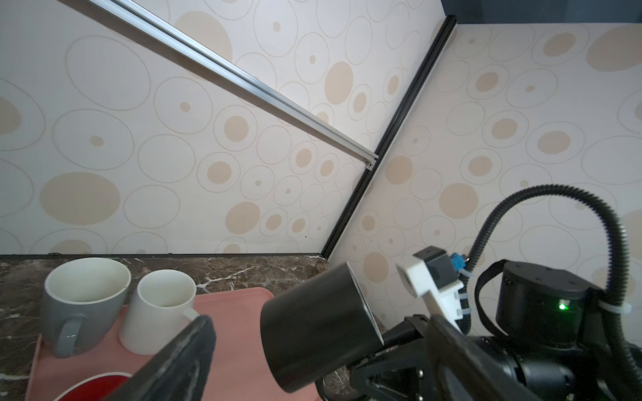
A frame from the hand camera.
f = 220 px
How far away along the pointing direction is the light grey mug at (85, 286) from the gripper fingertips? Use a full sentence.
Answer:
Along the gripper's pointing direction, the light grey mug at (85, 286) lies ahead of the fingertips by 17.3 centimeters.
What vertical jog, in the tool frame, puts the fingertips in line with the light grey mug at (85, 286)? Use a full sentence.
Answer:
The up/down offset of the light grey mug at (85, 286) from the tool axis, in the gripper's frame, is 15.3 centimeters down.
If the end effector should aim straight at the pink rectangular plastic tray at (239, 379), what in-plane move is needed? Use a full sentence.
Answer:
To aim the arm at the pink rectangular plastic tray at (239, 379), jog it 12.9 centimeters to the left and 33.1 centimeters down.
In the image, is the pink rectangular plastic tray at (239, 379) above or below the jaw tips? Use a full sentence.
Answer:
In the image, the pink rectangular plastic tray at (239, 379) is below the jaw tips.
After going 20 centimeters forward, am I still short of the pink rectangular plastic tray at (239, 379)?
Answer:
no
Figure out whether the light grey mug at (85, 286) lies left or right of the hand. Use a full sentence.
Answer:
The side of the gripper that the light grey mug at (85, 286) is on is the left.
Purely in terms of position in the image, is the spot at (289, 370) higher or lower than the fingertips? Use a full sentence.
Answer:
The spot at (289, 370) is lower in the image.
